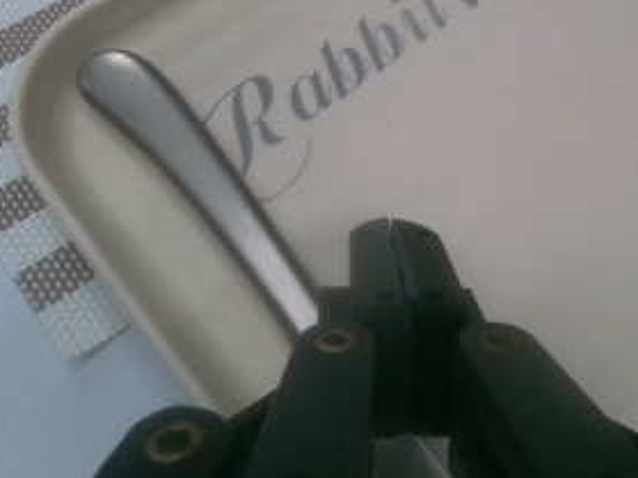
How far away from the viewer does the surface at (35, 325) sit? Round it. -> 12 cm
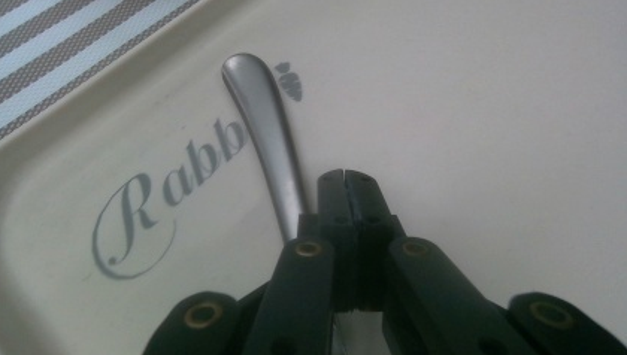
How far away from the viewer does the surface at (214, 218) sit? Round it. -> 12 cm
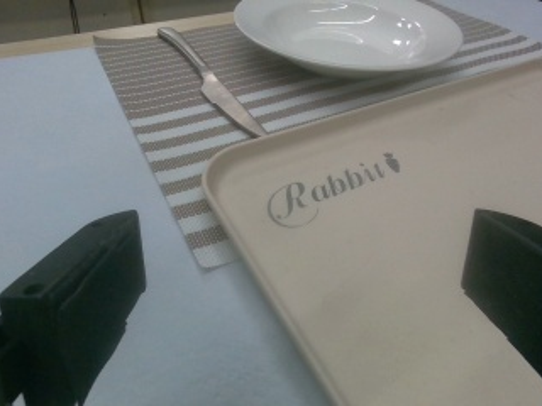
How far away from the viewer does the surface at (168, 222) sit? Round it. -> 20 cm
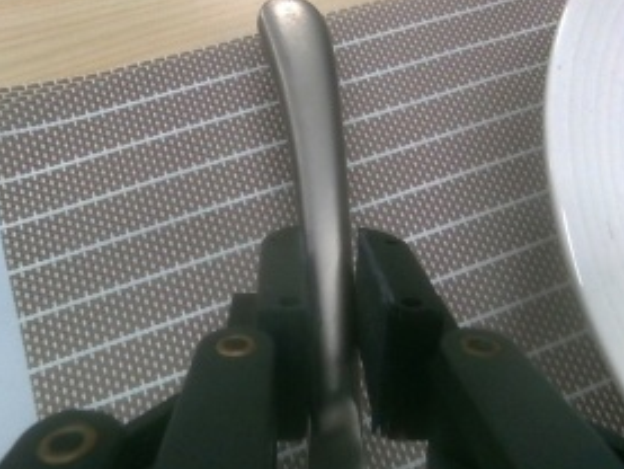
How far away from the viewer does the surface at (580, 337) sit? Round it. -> 13 cm
